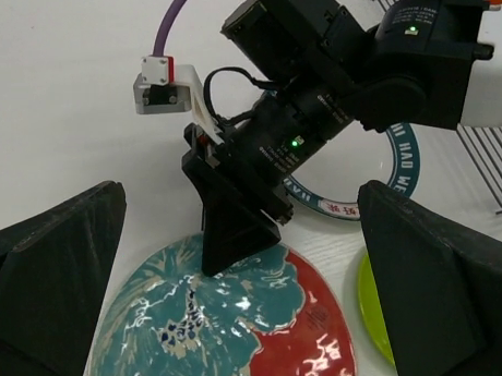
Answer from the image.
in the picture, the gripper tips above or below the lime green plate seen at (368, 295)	above
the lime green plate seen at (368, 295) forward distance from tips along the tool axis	59 mm
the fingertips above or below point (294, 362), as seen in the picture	above
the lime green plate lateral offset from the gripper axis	right: 111 mm
